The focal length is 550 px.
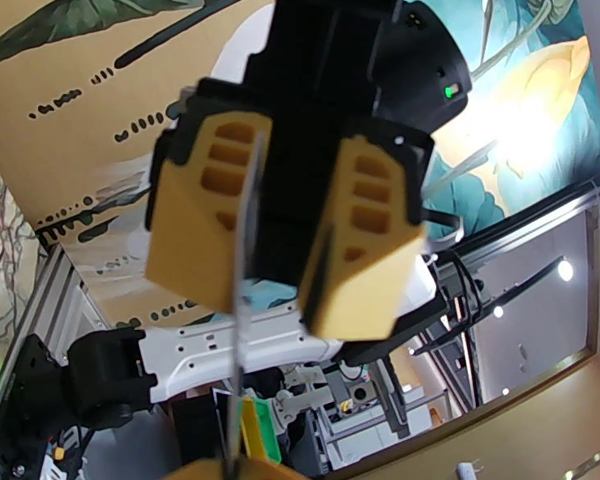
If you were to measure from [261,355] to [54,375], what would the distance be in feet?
0.67

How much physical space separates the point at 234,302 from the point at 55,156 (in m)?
0.67

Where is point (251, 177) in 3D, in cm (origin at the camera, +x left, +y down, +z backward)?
(1.2, -1.5, -13.0)

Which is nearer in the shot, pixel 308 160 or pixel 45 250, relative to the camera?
pixel 308 160

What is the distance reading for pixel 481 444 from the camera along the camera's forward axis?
3.13 meters

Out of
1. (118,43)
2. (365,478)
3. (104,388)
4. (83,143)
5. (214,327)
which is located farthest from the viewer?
(365,478)

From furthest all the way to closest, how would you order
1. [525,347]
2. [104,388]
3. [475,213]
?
1. [525,347]
2. [475,213]
3. [104,388]

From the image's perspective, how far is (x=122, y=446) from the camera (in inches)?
26.40

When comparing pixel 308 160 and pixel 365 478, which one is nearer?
pixel 308 160

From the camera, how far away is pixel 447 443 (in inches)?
127.32

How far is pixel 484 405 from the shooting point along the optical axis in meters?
3.30

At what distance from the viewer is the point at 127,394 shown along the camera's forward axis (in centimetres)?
45.2

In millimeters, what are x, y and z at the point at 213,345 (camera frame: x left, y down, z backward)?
(80, 99, -502)

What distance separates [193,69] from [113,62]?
0.351 feet

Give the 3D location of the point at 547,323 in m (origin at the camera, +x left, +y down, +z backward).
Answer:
(-1.658, 0.558, -3.268)

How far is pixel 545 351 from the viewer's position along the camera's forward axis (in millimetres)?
3444

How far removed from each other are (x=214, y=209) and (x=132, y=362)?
0.39 meters

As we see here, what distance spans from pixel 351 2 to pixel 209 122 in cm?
6.7

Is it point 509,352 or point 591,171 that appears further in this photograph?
point 509,352

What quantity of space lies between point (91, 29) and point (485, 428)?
3.33 m

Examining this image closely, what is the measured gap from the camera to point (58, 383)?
468 millimetres

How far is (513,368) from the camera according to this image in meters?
3.60

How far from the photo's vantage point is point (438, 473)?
3099 mm
